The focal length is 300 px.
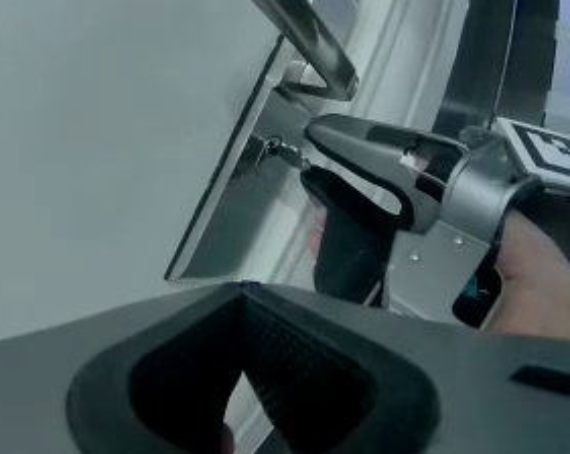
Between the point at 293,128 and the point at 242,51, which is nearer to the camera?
the point at 242,51

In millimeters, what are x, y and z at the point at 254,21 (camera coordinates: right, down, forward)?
(-19, -151, 192)

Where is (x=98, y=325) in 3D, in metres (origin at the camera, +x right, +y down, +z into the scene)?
(-0.051, 0.031, 0.080)

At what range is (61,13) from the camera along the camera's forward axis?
104mm

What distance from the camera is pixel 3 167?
12.0 centimetres

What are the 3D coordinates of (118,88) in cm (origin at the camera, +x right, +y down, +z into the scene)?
(-9.6, -7.7, 14.7)

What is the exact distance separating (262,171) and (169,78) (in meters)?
0.11

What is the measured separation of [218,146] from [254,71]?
0.07 meters

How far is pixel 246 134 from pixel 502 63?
24.24 inches

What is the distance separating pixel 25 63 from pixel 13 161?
0.176 ft

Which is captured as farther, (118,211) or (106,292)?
(106,292)

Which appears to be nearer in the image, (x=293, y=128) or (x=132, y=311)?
(x=132, y=311)

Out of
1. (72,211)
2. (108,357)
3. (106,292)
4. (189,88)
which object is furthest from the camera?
(106,292)

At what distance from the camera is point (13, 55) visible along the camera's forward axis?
0.10m

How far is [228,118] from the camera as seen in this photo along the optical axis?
0.707 ft

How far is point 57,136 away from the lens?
0.14m

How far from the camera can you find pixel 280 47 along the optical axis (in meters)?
0.22

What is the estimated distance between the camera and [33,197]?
14.0 centimetres

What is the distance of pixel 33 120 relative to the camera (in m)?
0.12

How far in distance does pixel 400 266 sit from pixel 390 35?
25.8cm

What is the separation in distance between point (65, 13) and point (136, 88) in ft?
0.20

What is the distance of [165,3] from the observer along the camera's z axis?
14.0 centimetres

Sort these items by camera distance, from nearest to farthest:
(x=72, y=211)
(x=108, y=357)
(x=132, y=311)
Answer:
(x=108, y=357)
(x=132, y=311)
(x=72, y=211)
